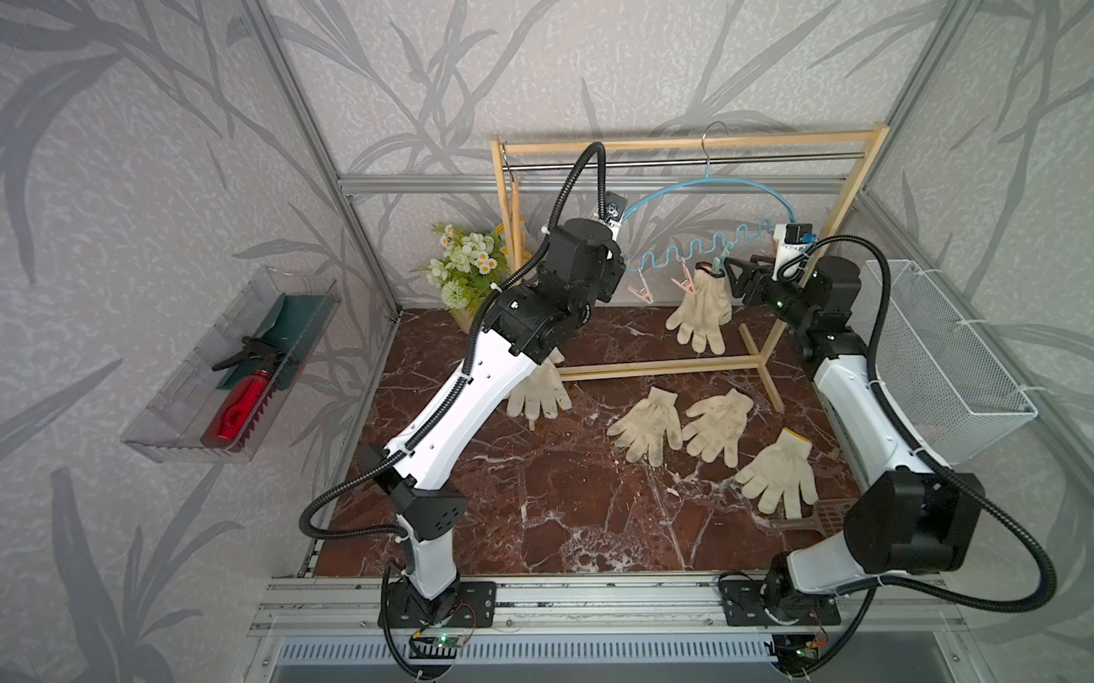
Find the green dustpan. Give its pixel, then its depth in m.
(293, 327), 0.782 m
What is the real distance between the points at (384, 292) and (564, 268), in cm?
88.8
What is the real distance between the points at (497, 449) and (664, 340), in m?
0.527
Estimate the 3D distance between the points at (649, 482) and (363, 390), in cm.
76.7
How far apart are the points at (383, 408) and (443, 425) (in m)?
0.672
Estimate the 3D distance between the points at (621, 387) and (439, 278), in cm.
50.4
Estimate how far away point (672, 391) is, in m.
1.030
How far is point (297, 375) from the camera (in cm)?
68.3
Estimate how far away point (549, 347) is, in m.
0.474
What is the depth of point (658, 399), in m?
1.023
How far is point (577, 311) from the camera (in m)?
0.507
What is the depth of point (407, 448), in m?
0.432
